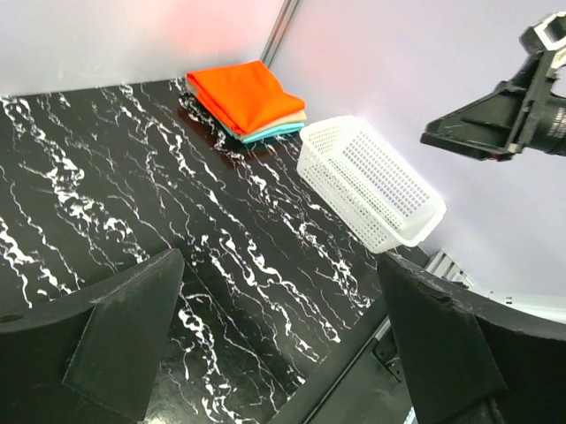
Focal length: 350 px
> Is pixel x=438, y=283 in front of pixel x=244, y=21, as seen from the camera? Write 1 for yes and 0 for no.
1
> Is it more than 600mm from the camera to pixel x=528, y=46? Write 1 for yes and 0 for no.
0
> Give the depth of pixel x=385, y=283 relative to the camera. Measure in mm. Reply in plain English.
144mm or so.
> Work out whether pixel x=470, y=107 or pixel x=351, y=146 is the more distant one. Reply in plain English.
Farther: pixel x=351, y=146
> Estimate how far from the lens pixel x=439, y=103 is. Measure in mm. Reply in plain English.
About 786mm.
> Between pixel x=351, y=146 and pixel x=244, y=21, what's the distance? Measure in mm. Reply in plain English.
It's about 418mm.
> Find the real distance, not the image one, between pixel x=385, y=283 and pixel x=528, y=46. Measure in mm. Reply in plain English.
Best guess: 404mm.
